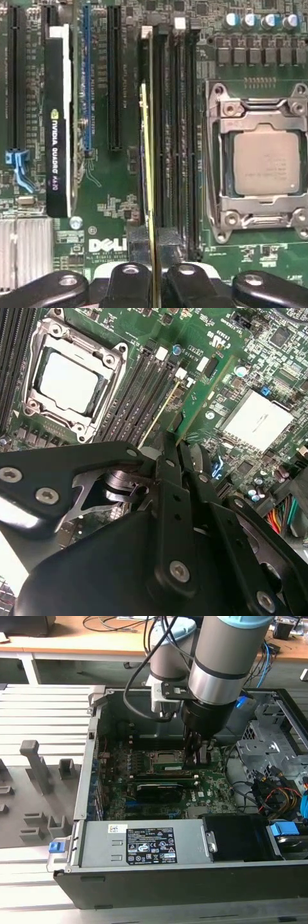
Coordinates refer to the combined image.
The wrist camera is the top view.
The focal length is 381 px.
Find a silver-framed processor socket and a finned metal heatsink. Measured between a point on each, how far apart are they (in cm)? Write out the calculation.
Silver-framed processor socket: pixel (261, 155), depth: about 24.1 cm
Finned metal heatsink: pixel (11, 251), depth: about 22.5 cm
Gap across the image: about 16.4 cm
Depth gap = 24.1 - 22.5 = 1.6 cm
Total distance = sqrt(gap across the image^2 + depth gap^2) = sqrt(16.4^2 + 1.6^2) = 16.5 cm
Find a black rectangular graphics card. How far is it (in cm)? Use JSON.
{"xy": [58, 122], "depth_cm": 17.1}
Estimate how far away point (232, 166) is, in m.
0.24
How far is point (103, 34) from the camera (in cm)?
24.4
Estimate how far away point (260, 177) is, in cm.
24.0
